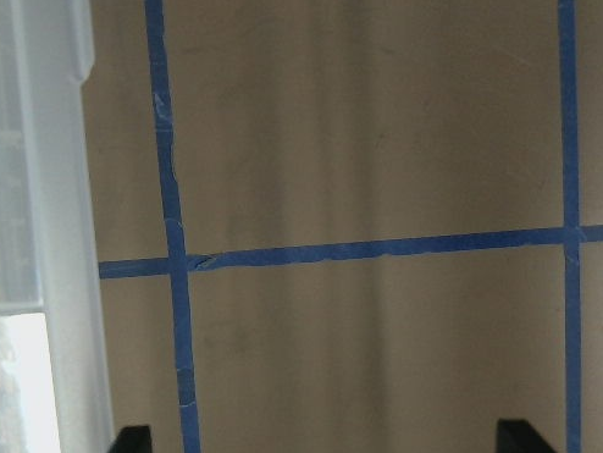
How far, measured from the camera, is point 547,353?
35.7 cm

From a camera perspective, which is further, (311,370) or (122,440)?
(311,370)

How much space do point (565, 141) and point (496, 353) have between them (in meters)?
0.136

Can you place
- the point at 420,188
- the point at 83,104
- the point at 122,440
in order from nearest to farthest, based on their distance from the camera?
the point at 122,440, the point at 83,104, the point at 420,188

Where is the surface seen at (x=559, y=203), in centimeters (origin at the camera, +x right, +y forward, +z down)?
(15.7, 34.8, -1.4)

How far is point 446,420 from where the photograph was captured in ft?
1.164

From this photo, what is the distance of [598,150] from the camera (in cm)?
34.7

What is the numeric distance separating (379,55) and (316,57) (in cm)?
3.6

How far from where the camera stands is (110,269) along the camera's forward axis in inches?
12.78

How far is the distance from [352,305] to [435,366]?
0.065 m

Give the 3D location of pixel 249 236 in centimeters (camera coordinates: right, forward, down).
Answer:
(-3.1, 33.1, 0.6)

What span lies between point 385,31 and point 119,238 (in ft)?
0.640

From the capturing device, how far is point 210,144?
1.063 feet

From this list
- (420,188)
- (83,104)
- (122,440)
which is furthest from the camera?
(420,188)

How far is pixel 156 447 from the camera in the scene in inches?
13.31

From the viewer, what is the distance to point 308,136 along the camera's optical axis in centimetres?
32.9

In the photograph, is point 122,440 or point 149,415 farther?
point 149,415

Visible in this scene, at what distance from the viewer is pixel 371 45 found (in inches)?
12.91

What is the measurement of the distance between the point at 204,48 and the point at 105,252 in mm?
130

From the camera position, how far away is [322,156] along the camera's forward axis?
1.087ft

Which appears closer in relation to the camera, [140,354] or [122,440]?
[122,440]

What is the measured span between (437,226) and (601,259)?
10.6cm

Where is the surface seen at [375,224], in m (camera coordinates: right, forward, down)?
(0.044, 0.338, -0.001)
